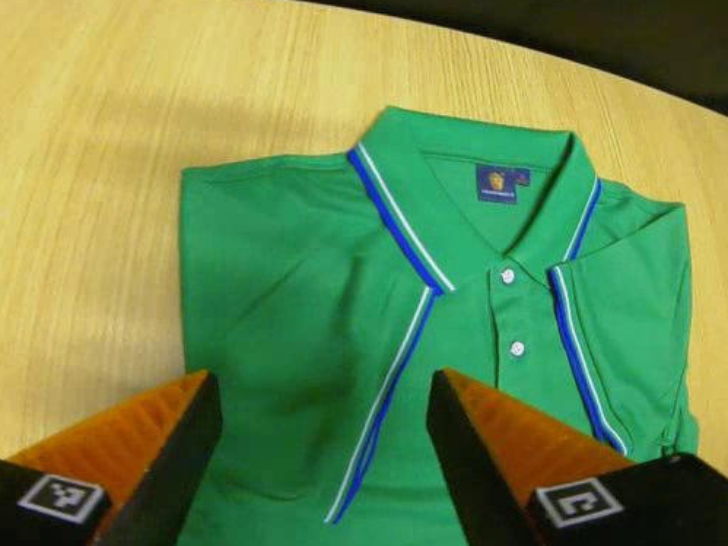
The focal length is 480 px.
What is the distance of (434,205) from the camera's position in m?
0.251

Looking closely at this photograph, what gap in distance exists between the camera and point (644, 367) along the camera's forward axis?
10.05 inches

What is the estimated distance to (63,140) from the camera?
0.215m

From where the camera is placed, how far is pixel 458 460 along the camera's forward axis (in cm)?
12.6

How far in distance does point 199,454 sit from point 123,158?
0.181 meters

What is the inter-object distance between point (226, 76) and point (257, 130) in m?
0.051

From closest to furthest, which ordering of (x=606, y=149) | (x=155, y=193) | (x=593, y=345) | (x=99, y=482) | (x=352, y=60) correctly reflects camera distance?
(x=99, y=482) < (x=155, y=193) < (x=593, y=345) < (x=352, y=60) < (x=606, y=149)

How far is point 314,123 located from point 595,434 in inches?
10.56

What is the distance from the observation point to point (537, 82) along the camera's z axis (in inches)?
12.61

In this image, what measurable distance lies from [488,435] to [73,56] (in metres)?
0.323

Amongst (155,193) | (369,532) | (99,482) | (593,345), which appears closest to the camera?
(99,482)

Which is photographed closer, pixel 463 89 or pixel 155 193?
pixel 155 193

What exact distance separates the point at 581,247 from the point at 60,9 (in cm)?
41.3

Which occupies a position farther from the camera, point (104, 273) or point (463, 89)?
point (463, 89)

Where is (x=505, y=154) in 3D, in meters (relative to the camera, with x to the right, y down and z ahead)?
(0.091, -0.083, 0.279)

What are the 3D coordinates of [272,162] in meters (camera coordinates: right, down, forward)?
(-0.049, -0.066, 0.240)

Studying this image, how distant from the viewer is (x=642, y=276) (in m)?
0.276

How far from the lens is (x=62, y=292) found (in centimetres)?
19.4

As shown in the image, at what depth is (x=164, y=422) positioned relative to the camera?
0.117 meters

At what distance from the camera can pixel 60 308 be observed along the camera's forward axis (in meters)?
0.191

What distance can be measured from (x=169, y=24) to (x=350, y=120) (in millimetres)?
152

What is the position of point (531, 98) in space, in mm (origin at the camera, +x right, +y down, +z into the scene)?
(129, -144, 313)

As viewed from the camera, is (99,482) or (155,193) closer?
(99,482)
